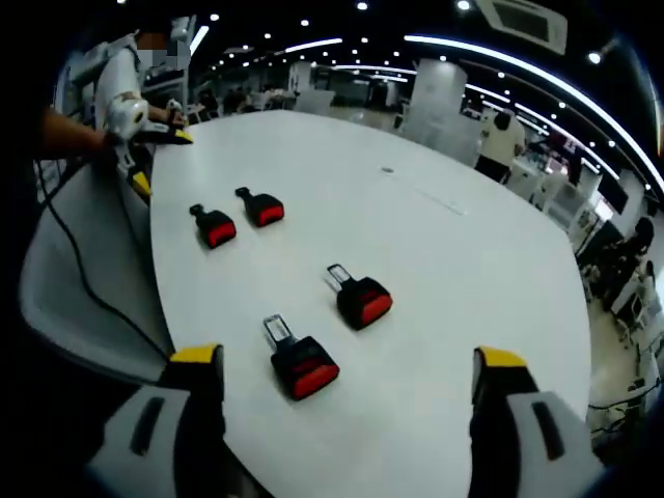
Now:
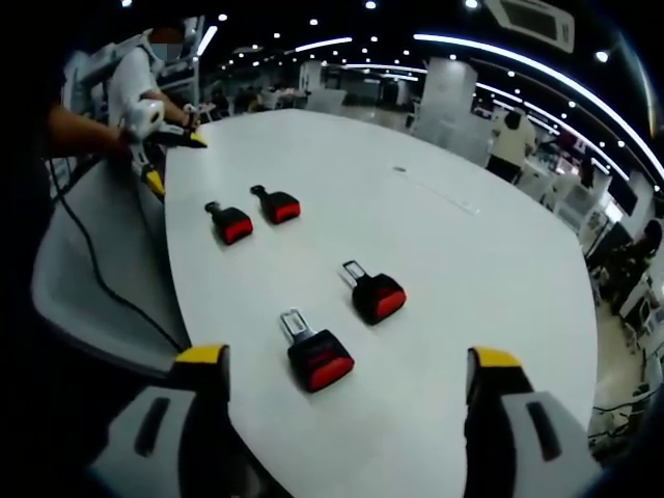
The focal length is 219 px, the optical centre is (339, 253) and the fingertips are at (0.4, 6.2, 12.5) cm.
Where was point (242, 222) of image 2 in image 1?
[225, 225]
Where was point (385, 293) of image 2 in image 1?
[370, 297]
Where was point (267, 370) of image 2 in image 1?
[250, 377]
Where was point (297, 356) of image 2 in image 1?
[280, 363]
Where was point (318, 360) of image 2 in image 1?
[302, 368]
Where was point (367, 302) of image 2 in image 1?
[352, 307]
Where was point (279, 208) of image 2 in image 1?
[263, 210]
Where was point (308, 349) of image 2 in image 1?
[292, 356]
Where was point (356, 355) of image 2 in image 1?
[341, 362]
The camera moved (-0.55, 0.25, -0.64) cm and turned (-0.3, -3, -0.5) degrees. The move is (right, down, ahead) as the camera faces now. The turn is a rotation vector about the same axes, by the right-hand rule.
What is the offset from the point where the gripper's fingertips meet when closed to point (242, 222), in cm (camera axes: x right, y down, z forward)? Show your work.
Same point in image 1: (225, 225)
Lens distortion: small
Without the rotation = (225, 225) rotated by (0.3, 3, 0.5) degrees = (239, 224)
Shift in x = 239 - 242 = -3 px, too small to triangulate
Depth: about 30.1 cm
Right of the camera: about -14.5 cm
Down from the camera: about -4.6 cm
Offset = (right, down, depth) - fingertips = (-14.5, -4.6, 30.1) - (0.4, 6.2, 12.5) = (-14.9, -10.8, 17.6) cm
Would the fingertips close on that exact spot? no
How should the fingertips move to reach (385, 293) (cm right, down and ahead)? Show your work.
Same point in image 1: (370, 297)
Lens distortion: small
Without the rotation = (370, 297) rotated by (0.3, 3, 0.5) degrees = (381, 297)
Shift in x = 381 - 385 = -4 px, too small to triangulate
Depth: about 23.0 cm
Right of the camera = (x - centre x) * depth / focal length = (385 - 339) * 23.0 / 219 = 4.8 cm
Down from the camera = (y - centre y) * depth / focal length = (293 - 253) * 23.0 / 219 = 4.2 cm
Offset = (right, down, depth) - fingertips = (4.8, 4.2, 23.0) - (0.4, 6.2, 12.5) = (4.4, -2.0, 10.5) cm
Would the fingertips close on that exact spot? no
